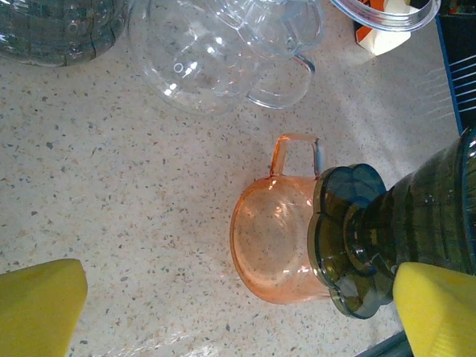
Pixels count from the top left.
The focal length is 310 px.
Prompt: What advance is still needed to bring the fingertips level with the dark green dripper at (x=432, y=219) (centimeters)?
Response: 4.0 centimeters or so.

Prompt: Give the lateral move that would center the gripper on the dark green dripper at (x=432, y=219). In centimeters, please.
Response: Around 8.1 centimeters to the right.

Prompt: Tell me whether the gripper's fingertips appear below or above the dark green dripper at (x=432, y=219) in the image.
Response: The gripper's fingertips appear below the dark green dripper at (x=432, y=219) in the image.

